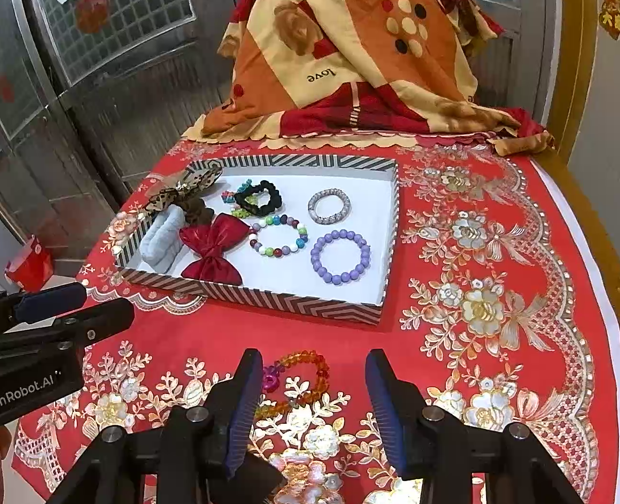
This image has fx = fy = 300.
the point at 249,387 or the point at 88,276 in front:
The point at 249,387
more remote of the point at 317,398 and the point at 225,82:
The point at 225,82
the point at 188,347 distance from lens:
0.27 metres
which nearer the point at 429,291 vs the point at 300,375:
The point at 300,375
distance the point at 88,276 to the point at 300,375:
0.37 metres
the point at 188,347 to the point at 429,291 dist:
0.25 metres
